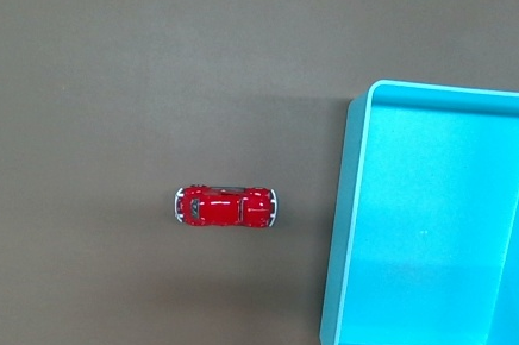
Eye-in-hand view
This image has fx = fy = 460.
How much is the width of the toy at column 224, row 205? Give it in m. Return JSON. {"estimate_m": 0.042}
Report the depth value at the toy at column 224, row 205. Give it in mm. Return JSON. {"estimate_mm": 494}
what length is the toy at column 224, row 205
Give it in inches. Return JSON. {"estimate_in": 4.5}
